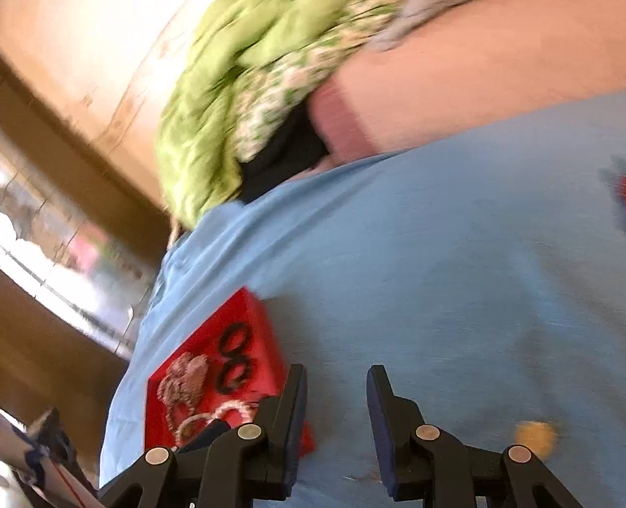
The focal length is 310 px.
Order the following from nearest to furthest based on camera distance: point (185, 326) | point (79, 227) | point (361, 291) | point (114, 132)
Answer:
1. point (361, 291)
2. point (185, 326)
3. point (79, 227)
4. point (114, 132)

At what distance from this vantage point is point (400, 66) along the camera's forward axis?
0.41m

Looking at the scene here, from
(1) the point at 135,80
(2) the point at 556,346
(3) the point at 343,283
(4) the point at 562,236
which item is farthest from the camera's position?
(1) the point at 135,80

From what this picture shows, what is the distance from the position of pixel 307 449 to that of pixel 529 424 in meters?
0.17

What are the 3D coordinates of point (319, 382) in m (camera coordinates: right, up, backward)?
(0.005, -0.118, -0.264)

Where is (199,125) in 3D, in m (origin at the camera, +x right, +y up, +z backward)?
(-0.259, 0.297, -0.621)

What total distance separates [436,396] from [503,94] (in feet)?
1.42

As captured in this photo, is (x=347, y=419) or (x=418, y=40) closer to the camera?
(x=347, y=419)

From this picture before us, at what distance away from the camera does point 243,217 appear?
0.58 metres

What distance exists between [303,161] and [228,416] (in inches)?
20.05

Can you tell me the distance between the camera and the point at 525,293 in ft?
0.62

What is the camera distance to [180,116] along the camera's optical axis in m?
0.63

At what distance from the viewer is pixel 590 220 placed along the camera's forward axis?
179 millimetres

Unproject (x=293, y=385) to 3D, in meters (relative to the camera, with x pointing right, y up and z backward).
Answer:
(-0.008, -0.047, -0.104)

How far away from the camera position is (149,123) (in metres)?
0.96

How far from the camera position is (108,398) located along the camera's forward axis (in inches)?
32.05

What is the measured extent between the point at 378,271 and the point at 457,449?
258 mm

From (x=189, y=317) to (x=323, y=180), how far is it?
332mm

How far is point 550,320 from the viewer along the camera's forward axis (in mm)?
163

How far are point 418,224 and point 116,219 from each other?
1141 mm

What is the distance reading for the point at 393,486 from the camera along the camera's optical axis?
5.7cm

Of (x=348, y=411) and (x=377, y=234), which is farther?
(x=377, y=234)

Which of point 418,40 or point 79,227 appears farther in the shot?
point 79,227
